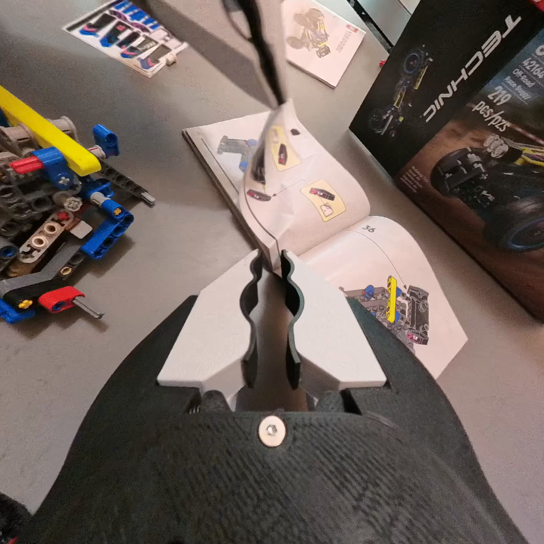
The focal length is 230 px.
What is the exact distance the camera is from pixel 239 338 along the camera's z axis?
0.248ft

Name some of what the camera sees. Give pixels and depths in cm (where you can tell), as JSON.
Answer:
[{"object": "half-built brick model", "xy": [53, 188]}, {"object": "open instruction booklet", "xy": [382, 265], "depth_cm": 16.9}, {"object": "small leaflet", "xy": [323, 38], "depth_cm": 27.1}, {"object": "printed set box", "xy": [471, 118], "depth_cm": 15.6}, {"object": "sticker sheet", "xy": [123, 35], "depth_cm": 20.3}, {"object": "axle", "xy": [59, 299], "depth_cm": 10.9}]

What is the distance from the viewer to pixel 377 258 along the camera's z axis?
0.17 meters

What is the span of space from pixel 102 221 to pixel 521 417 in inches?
12.32

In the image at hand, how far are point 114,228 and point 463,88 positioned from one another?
235 mm

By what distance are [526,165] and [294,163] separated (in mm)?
155

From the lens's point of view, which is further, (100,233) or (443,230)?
(443,230)

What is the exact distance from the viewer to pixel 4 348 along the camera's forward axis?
0.12m

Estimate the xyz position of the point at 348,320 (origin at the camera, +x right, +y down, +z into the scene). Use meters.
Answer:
(0.027, 0.018, 0.082)

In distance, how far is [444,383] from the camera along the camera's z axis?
165 mm

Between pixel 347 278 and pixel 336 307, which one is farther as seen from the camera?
pixel 347 278

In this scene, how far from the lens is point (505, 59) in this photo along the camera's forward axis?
13.2 cm

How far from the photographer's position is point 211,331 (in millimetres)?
78

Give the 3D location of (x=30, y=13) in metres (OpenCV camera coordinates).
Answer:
(-0.198, -0.211, 0.187)

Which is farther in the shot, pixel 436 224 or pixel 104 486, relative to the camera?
pixel 436 224

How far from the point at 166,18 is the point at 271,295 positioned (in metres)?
0.14

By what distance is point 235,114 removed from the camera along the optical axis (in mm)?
204

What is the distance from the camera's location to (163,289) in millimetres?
142
